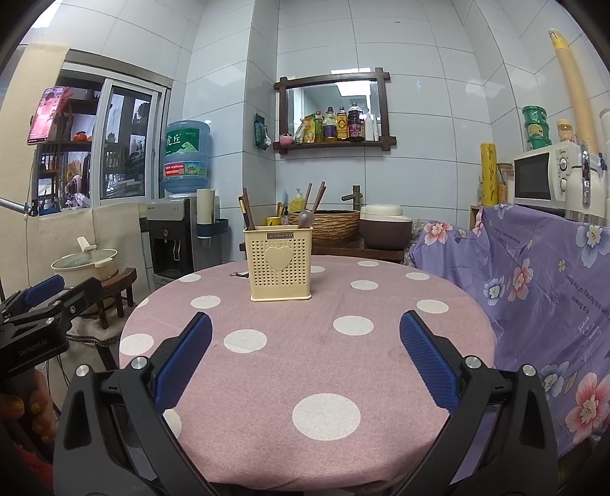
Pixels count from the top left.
Q: I need the depth offset of pixel (159, 171) relative to the spoon @ (306, 218), please. Report lengths in mm.
A: The depth of pixel (159, 171) exceeds that of the spoon @ (306, 218) by 641mm.
Q: In this image, is the basket @ (324, 225) over 400mm away from the camera? Answer yes or no.
A: yes
Q: Say the depth of pixel (143, 266). Report lengths in mm.
A: Pixel (143, 266) is at a depth of 1064mm.
